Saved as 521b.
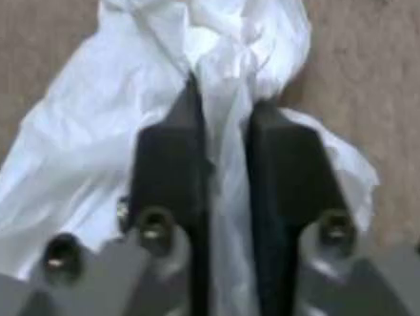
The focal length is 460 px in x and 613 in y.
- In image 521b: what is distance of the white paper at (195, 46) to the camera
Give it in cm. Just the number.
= 13.3
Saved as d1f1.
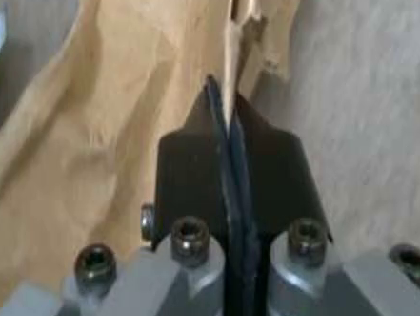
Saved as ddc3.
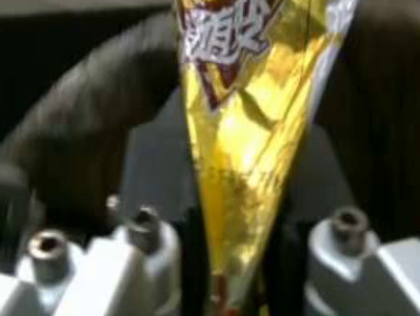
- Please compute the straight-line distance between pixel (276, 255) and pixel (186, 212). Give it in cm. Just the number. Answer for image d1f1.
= 2.1
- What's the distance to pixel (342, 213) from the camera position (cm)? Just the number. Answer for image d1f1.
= 16.0
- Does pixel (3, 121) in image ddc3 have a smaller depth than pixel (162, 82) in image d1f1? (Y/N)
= N.
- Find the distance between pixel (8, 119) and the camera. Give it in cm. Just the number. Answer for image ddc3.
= 59.1
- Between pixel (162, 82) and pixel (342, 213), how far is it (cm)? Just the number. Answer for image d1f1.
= 7.0
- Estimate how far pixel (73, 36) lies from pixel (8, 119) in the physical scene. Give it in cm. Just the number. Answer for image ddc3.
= 11.8
